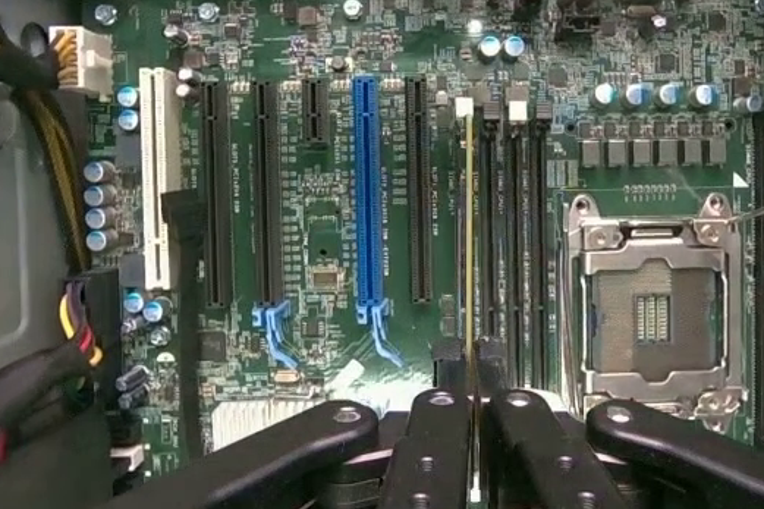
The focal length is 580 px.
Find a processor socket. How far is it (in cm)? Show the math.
Position in the image: (651, 319)
Opposite edges: (559, 314), (741, 312)
Apparent size = √((741 - 559)² + (314 - 312)²) = 182 px
Physical size ≈ 7.7 cm
Depth = focal length × physical size / apparent size = 580 × 7.7 / 182 = 24.5 cm
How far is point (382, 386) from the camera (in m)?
0.240
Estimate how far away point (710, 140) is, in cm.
23.5
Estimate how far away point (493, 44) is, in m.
0.231
